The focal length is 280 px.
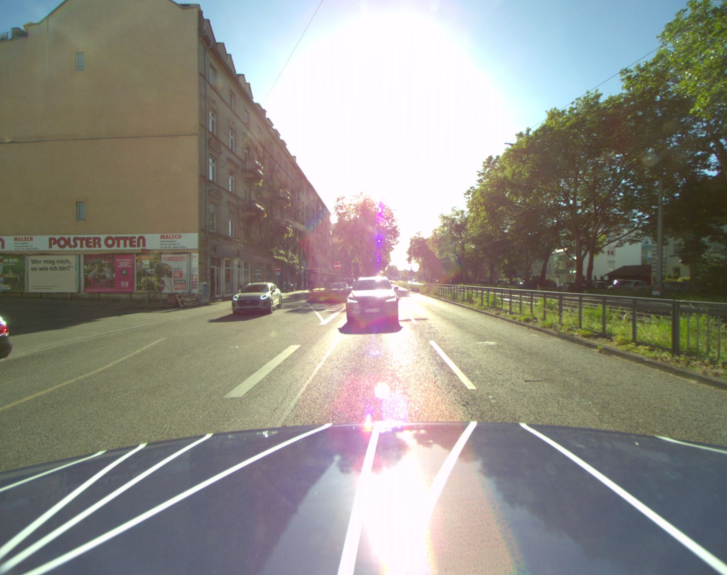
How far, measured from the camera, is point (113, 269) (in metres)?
19.5

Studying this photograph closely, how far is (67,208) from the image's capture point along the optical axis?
66.0 ft

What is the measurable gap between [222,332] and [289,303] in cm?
1150

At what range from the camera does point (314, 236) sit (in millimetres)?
50976

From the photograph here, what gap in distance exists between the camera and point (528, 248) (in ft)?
124

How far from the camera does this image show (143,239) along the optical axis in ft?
63.4

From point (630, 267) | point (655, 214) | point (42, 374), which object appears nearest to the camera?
point (42, 374)

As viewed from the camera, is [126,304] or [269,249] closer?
[126,304]

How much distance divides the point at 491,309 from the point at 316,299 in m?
12.7

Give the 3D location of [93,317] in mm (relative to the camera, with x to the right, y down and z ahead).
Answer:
(-12157, 1332, 13510)

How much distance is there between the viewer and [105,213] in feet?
64.6

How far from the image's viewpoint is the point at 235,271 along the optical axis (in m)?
23.8

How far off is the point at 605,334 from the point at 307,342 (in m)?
7.00

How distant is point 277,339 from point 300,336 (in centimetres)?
66

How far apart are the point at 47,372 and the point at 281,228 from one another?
28.0 metres

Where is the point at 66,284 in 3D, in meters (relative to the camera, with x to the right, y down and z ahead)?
(-19.94, -0.22, 20.18)

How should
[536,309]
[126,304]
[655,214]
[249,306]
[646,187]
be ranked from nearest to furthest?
[536,309], [249,306], [126,304], [655,214], [646,187]

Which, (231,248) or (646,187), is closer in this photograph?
(231,248)

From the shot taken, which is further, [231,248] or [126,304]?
[231,248]

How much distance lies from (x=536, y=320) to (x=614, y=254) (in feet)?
213

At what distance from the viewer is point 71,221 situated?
792 inches

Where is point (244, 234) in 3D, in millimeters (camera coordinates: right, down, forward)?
(-10209, -4645, 24906)

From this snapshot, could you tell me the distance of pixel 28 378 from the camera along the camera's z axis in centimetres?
591
